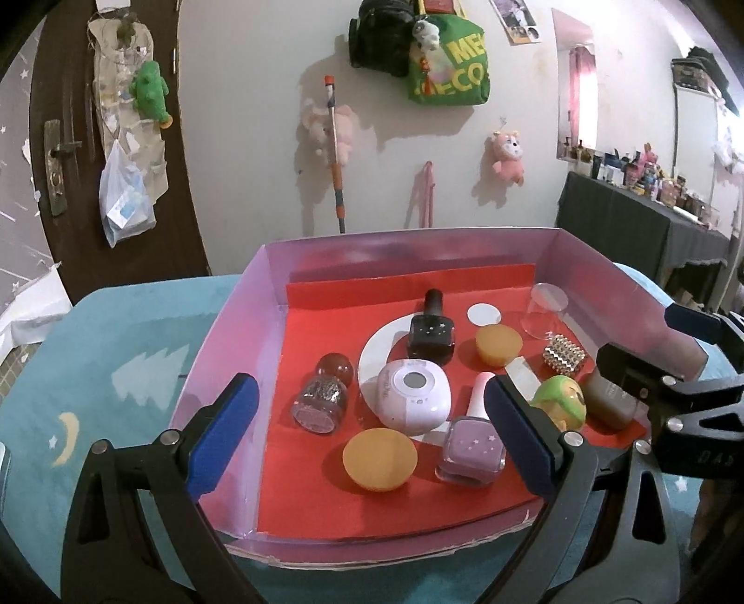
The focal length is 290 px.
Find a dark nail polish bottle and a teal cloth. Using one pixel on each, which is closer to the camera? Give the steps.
Dark nail polish bottle: at (432, 332), depth ≈ 20.4 cm
Teal cloth: at (148, 330), depth ≈ 24.6 cm
Depths: 20.4 < 24.6
Closer: dark nail polish bottle
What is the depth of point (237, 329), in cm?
16.9
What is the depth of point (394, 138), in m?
1.03
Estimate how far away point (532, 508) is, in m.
0.10
